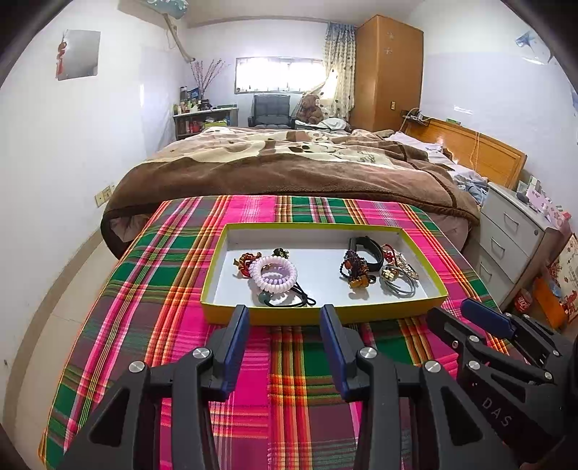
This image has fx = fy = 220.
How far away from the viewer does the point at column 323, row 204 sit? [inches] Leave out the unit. 17.5
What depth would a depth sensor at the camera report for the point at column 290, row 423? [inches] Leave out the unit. 5.6
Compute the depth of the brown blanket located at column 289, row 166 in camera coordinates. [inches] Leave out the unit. 31.8
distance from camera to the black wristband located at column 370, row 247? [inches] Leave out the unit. 12.5
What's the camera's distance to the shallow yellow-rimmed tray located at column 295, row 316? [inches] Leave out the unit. 8.1
